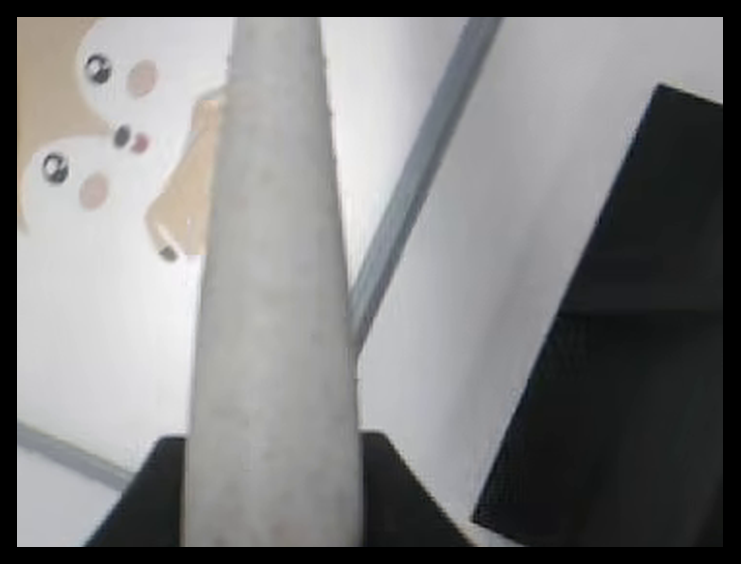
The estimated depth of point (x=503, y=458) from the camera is 313 mm.
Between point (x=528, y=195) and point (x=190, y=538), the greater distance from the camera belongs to point (x=528, y=195).
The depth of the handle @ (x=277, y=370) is 98 mm.
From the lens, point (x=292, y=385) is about 98 mm away.
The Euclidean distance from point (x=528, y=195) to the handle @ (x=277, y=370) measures 237 mm.
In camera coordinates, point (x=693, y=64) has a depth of 322 mm.
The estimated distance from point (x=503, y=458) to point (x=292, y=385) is 226 mm.
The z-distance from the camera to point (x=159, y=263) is 328 mm.
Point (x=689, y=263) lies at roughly 294 mm from the camera.
